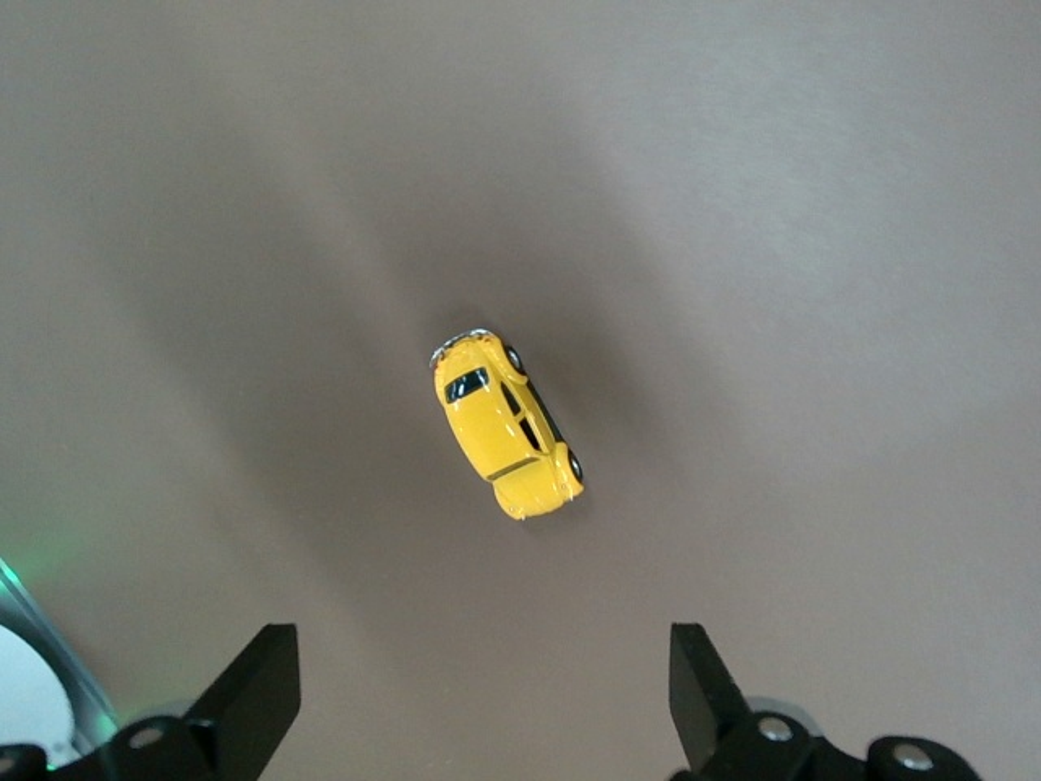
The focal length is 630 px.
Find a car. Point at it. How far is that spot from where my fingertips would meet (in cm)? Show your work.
Where the fingertips would meet: at (486, 636), depth ≈ 16.4 cm
Car: at (505, 427), depth ≈ 31.8 cm
Forward = object depth − fingertip depth = 31.8 − 16.4 = 15.4 cm
Right of the fingertips ≈ 0.0 cm
Down from the fingertips ≈ -4.7 cm
Total distance = √(forward² + right² + down²) = √(15.4² + 0.0² + (-4.7)²) = 16.1 cm
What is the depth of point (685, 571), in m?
0.36
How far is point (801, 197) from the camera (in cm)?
29.2
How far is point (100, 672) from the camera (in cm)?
48.7
